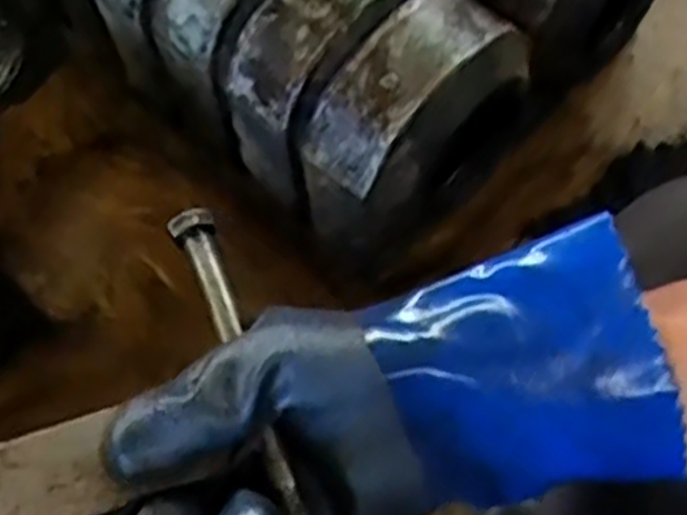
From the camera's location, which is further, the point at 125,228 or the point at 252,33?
the point at 125,228

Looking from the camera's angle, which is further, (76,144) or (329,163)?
(76,144)

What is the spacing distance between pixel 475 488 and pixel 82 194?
2.475 ft

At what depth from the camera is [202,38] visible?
2.735 ft

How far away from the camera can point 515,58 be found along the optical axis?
808mm

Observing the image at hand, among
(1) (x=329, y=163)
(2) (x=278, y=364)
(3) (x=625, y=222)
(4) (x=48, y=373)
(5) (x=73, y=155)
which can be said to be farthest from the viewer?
(5) (x=73, y=155)

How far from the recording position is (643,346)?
309 millimetres

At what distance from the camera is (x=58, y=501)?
1.035 feet

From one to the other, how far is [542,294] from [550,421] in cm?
4.5

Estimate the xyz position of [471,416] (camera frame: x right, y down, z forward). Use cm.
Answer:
(4.4, 5.5, 31.4)

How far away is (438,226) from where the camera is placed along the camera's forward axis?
913 millimetres

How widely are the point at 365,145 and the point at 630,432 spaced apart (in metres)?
0.470

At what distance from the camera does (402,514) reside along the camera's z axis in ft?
1.057

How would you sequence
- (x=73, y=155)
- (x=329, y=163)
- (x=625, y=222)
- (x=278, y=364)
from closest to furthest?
(x=278, y=364) < (x=625, y=222) < (x=329, y=163) < (x=73, y=155)

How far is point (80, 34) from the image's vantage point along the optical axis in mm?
1108

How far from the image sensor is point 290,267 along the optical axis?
93.0 centimetres

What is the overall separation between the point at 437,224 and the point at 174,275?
0.284 meters

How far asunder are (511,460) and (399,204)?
484 millimetres

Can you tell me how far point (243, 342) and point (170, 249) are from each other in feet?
2.245

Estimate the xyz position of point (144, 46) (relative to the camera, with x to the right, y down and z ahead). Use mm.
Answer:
(-207, -220, 940)

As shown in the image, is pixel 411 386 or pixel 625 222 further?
pixel 625 222

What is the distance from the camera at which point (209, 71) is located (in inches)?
33.30

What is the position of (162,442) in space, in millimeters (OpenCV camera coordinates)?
(-60, 61, 301)
